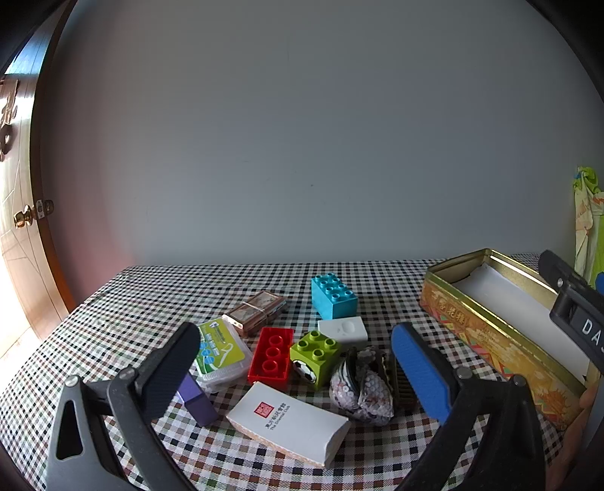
Query: Depth estimate for the surface at (356, 257), please. [mm]
Result: Approx. 440 mm
Query: Which is closer: the surface at (308, 437), the surface at (256, 331)?
Result: The surface at (308, 437)
Query: Let me know whether the surface at (457, 339) is farther from the camera than 440 mm.
Result: No
